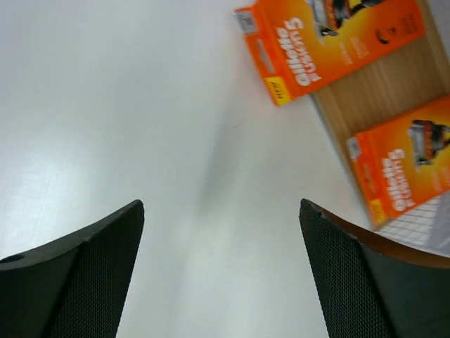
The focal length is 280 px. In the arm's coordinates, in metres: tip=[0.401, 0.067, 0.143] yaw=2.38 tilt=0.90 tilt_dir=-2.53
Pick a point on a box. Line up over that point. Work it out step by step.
Box: pixel (401, 156)
Going straight down, the gripper lands at: (189, 192)
Offset right in the picture ≈ 0.223 m
Offset up in the picture ≈ 0.036 m
Picture right, in the arm's axes = (cos(yaw), sin(yaw)) = (cos(2.38), sin(2.38)) = (-0.724, 0.690)
Picture up, in the arm's axes = (-sin(yaw), cos(yaw)) = (-0.690, -0.724)
Move = offset right × picture right + offset up × picture up = 0.223 × (-0.724, 0.690) + 0.036 × (-0.690, -0.724) = (-0.186, 0.128) m
Goal = tip + move = (0.401, 0.067) + (-0.186, 0.128) = (0.215, 0.195) m
Length of the move = √((-0.186)² + 0.128²) = 0.226 m
Lined up already (within 0.02 m)? 0.226 ≥ 0.02, so no
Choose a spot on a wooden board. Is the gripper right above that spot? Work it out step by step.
Wooden board: pixel (410, 77)
Going straight down, the gripper lands at: (189, 192)
Offset right in the picture ≈ 0.262 m
Offset up in the picture ≈ 0.132 m
Picture right, in the arm's axes = (cos(yaw), sin(yaw)) = (cos(2.38), sin(2.38)) = (-0.724, 0.690)
Picture up, in the arm's axes = (-sin(yaw), cos(yaw)) = (-0.690, -0.724)
Move = offset right × picture right + offset up × picture up = 0.262 × (-0.724, 0.690) + 0.132 × (-0.690, -0.724) = (-0.281, 0.085) m
Goal = tip + move = (0.401, 0.067) + (-0.281, 0.085) = (0.120, 0.152) m
Length of the move = √((-0.281)² + 0.085²) = 0.294 m
Lined up (within 0.02 m)? 0.294 ≥ 0.02, so no
